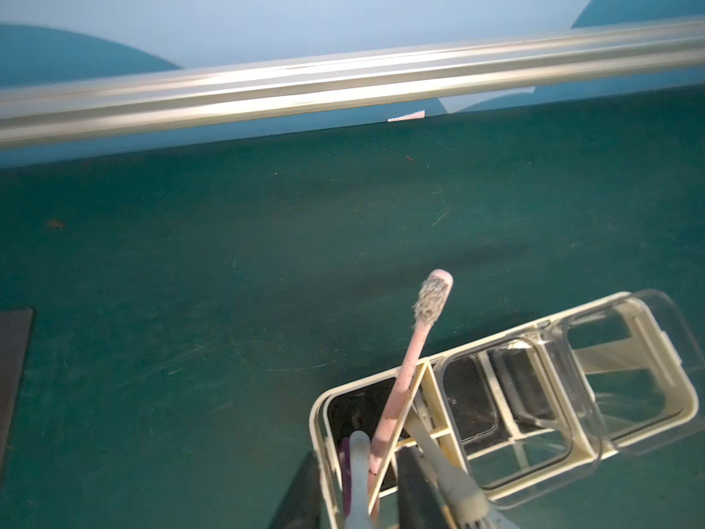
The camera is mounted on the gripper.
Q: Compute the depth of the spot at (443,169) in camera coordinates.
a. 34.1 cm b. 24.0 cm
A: a
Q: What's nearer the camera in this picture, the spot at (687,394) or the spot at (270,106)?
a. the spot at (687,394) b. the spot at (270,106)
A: a
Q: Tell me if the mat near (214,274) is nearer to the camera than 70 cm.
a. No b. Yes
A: b
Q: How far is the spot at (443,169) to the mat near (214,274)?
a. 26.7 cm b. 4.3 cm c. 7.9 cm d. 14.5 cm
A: a
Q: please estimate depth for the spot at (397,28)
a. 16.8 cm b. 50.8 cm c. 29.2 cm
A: c
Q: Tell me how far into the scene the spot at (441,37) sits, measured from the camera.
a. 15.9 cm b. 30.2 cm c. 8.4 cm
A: b
